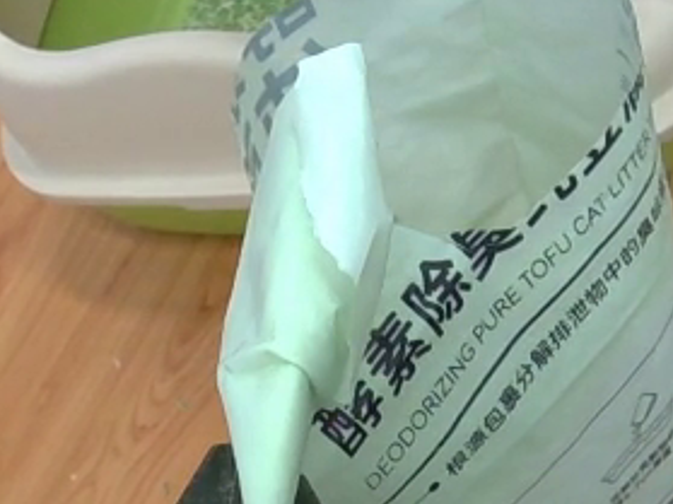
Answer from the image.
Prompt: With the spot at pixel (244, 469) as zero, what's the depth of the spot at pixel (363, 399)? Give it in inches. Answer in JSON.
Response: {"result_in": 1.4}

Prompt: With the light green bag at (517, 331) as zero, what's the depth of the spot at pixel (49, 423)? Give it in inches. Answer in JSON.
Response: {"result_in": 12.6}

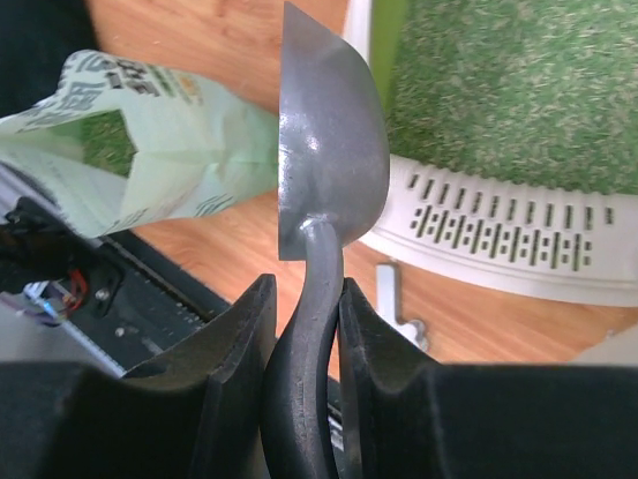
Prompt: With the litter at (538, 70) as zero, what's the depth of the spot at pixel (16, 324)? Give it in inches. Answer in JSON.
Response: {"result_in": 10.3}

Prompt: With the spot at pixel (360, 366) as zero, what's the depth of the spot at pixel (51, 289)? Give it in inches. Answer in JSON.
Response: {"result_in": 20.7}

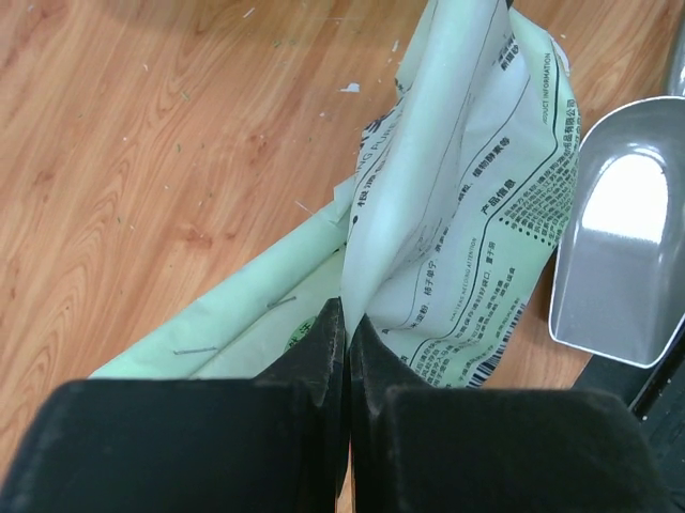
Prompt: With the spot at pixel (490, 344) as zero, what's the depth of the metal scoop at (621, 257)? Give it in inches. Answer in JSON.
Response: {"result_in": 1.8}

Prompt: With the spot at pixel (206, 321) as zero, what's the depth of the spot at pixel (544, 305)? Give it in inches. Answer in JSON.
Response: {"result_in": 5.0}

